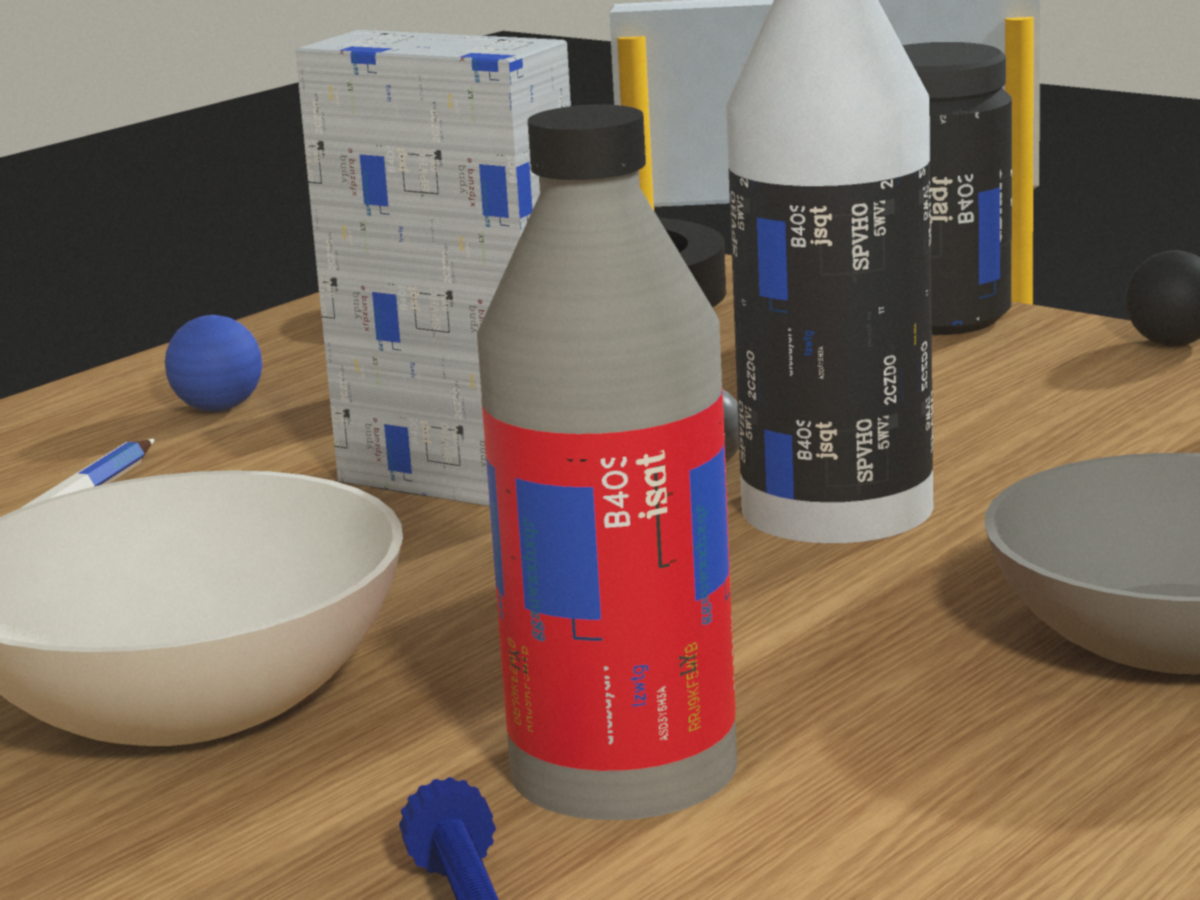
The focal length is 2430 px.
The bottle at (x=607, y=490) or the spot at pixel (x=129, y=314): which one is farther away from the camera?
the spot at pixel (x=129, y=314)
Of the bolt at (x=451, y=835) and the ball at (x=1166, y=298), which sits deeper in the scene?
the ball
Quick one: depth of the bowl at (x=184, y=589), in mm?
788 mm
